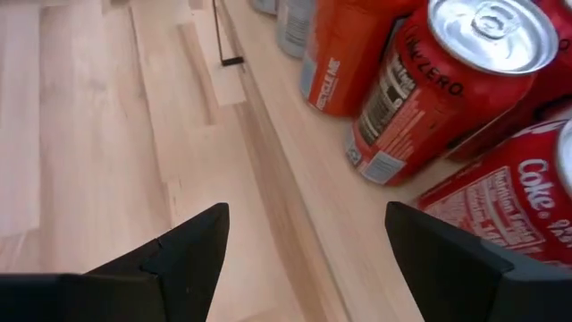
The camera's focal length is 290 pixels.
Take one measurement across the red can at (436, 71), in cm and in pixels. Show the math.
Actual size ≈ 5.8 cm
Edges: (404, 24), (474, 127)
Size in the image = √((474 − 404)² + (127 − 24)²) = 125 px
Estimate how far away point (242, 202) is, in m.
0.361
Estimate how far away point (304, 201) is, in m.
0.215
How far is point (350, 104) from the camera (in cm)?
22.5
